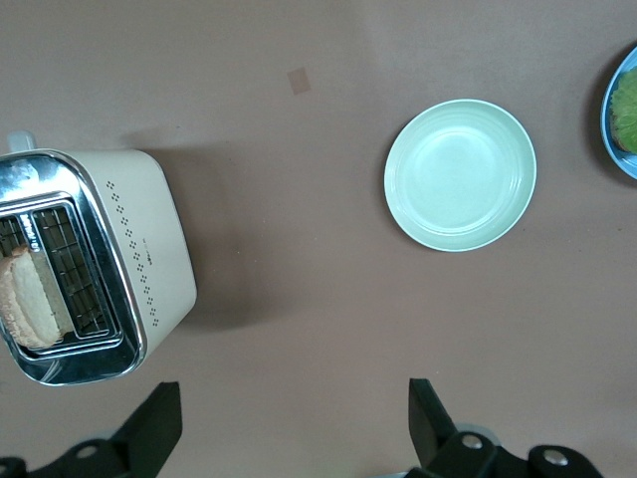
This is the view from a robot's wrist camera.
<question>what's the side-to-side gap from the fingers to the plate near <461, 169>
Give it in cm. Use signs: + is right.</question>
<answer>+19.8</answer>
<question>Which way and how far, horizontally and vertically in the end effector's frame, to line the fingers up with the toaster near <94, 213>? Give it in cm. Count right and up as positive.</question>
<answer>-21.2, +7.2</answer>
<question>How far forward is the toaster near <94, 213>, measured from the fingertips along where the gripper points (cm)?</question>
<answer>21.7</answer>
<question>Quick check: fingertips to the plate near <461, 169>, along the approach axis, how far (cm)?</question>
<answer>36.9</answer>
